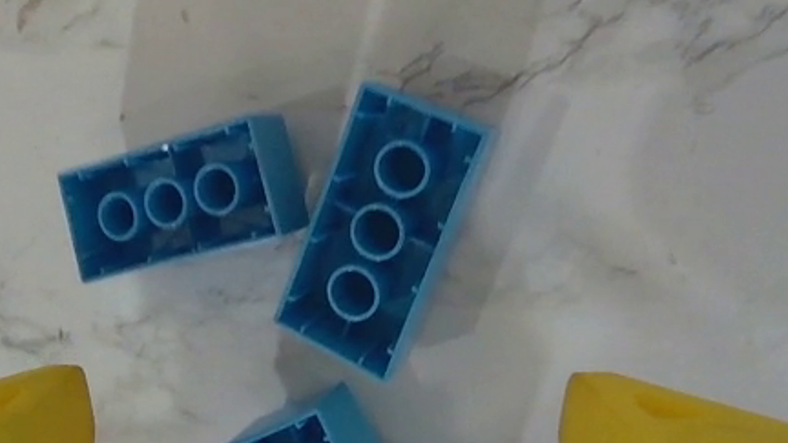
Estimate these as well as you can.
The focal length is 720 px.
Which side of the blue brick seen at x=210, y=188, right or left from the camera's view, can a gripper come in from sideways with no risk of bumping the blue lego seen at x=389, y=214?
Left.
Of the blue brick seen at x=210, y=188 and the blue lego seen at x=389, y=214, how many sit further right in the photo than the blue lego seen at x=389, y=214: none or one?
None.
